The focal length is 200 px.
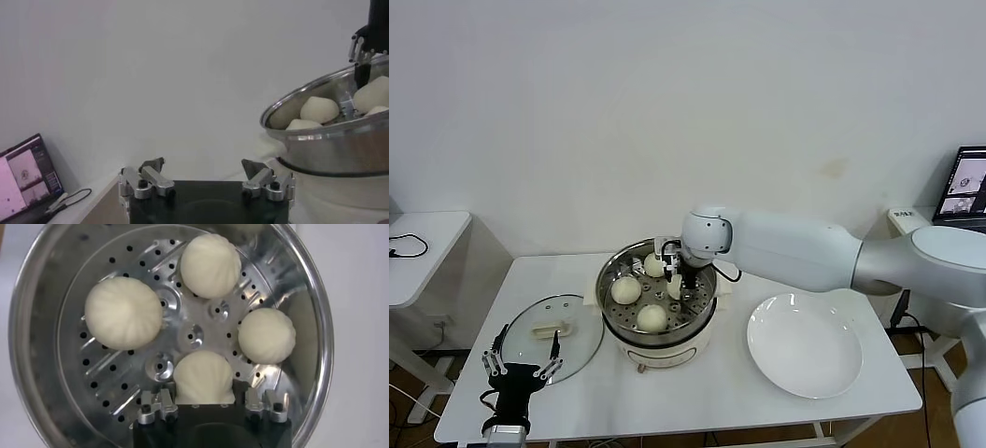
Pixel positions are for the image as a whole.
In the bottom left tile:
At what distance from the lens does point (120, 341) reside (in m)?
0.191

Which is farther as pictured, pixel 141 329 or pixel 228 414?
pixel 141 329

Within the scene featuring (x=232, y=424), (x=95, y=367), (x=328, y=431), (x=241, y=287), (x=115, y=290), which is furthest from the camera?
(x=328, y=431)

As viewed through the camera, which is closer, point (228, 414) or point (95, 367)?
point (228, 414)

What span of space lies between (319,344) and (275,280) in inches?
3.91

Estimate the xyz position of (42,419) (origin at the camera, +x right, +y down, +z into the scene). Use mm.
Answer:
(-108, 56, 140)

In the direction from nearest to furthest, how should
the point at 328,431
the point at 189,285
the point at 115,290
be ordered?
the point at 115,290 < the point at 189,285 < the point at 328,431

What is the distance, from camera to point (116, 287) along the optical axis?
0.620ft

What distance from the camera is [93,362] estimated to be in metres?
0.208

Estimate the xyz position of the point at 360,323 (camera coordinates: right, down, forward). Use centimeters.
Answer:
(35.8, -3.4, 43.2)

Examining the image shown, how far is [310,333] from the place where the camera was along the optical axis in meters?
0.234

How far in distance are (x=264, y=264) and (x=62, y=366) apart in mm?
262

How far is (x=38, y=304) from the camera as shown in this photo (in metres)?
0.157

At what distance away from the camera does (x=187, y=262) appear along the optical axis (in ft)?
0.776

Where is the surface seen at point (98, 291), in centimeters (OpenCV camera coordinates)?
(-9.5, -4.6, 19.4)

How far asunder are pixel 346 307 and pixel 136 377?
448mm

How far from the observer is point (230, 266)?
221 millimetres

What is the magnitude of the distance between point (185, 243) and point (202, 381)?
16.9 centimetres

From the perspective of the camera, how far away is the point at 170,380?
23.8 centimetres

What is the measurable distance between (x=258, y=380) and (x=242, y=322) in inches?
3.30

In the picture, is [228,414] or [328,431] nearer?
[228,414]

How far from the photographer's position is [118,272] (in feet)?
0.735
